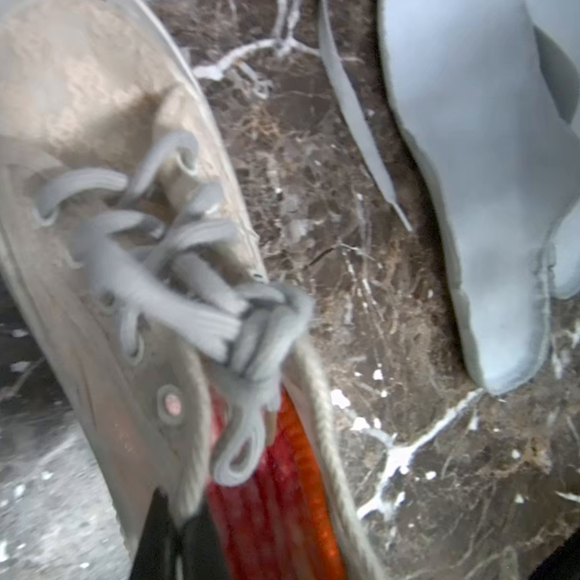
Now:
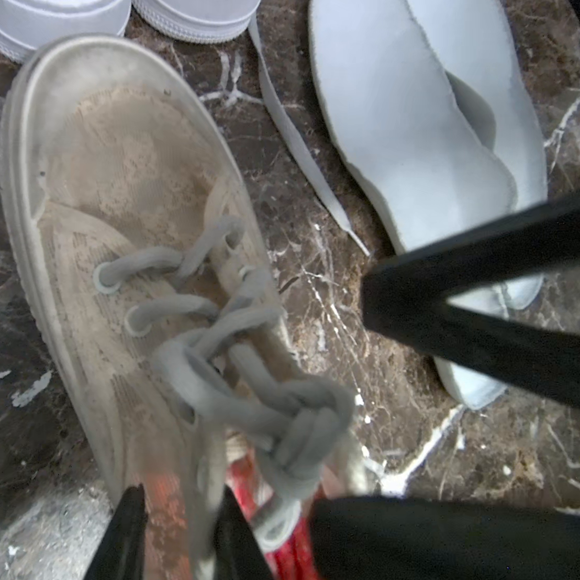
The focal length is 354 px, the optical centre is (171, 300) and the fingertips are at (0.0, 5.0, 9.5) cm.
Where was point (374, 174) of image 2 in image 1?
[428, 140]
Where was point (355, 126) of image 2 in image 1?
[416, 86]
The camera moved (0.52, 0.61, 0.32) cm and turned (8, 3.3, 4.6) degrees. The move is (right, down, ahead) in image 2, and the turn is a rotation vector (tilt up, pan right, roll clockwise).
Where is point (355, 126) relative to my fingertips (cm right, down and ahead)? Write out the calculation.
Same point in image 1: (416, 86)
Lens distortion: small
Without the rotation = (416, 86) rotated by (-8, -3.3, -4.6) degrees = (357, 139)
Disparity in y = 139 − 126 = 13 px
Pixels from centre = 139 − 300 = -161 px
Depth = (focal length × move down − pixels from centre × move ahead) ÷ disparity = (354 × 0.61 − (-161) × 0.32) ÷ 13 = (215.94 − (-51.52)) ÷ 13 = 267.46 ÷ 13 = 20.6 cm
Right of the camera ≈ 10.8 cm
Down from the camera ≈ -9.5 cm
From the fingertips = (right, down, depth) − fingertips = (10.8, -9.5, 20.6) − (0.0, 5.0, 9.5) = (10.8, -14.5, 11.1) cm
If I closed now, would that point be between the fingertips? no
